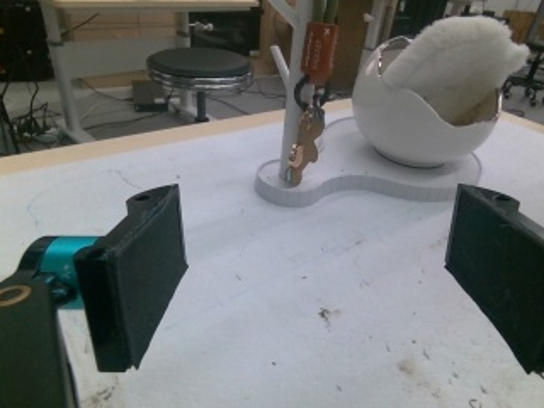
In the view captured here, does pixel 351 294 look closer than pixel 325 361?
No

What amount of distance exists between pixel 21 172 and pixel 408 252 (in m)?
0.317

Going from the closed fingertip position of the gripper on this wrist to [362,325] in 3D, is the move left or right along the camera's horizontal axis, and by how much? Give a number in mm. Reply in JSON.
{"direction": "right", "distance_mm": 39}

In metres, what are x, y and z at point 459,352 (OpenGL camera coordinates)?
(0.104, -0.082, -0.199)

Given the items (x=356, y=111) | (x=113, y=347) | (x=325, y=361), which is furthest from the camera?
(x=356, y=111)

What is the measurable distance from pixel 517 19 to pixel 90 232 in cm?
427.0

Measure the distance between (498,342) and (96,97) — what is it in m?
2.339

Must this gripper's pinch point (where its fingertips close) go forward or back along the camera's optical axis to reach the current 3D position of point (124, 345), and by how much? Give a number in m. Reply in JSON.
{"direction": "back", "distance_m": 0.040}

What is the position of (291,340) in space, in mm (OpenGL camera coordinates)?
(11, -73, -197)

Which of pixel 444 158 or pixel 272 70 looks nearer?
pixel 444 158

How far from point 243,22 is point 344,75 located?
0.815 m

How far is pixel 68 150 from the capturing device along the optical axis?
1.147 feet

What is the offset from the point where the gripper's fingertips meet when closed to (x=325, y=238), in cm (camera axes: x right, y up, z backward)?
(2.6, -1.8, -15.9)

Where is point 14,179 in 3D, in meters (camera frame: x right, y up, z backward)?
(-0.207, 0.020, -0.301)

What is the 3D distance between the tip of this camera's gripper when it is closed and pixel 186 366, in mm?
113

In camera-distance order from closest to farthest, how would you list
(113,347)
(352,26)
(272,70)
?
(113,347) < (352,26) < (272,70)

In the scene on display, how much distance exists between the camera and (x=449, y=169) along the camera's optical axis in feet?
1.181

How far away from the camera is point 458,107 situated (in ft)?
1.114

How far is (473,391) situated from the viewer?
180 mm

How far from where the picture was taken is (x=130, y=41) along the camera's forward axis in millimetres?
1645

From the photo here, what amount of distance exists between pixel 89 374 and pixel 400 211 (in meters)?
0.250

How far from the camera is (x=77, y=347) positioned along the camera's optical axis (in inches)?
7.25

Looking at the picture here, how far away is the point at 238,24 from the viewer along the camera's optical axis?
260.9 centimetres

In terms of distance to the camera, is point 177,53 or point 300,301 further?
point 177,53

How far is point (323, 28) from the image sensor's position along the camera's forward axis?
23.5cm

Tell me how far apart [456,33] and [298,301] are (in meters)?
0.230

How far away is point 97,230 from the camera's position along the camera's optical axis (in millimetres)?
258
